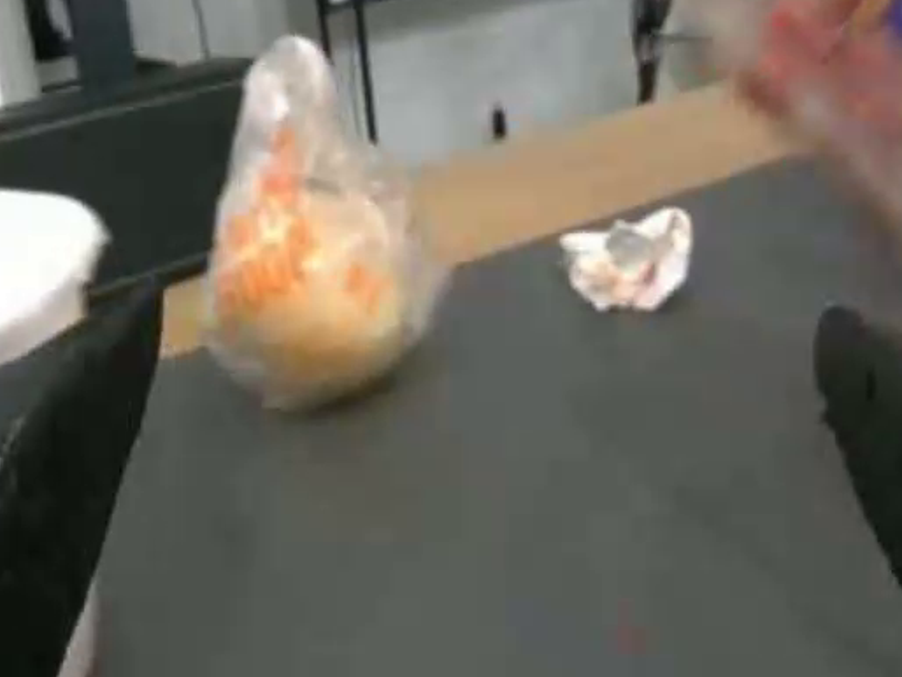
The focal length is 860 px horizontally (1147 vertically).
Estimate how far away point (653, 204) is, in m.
0.50
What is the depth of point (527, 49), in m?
3.22
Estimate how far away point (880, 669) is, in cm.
19.4
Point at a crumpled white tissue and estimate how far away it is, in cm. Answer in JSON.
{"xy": [630, 260], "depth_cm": 38.1}
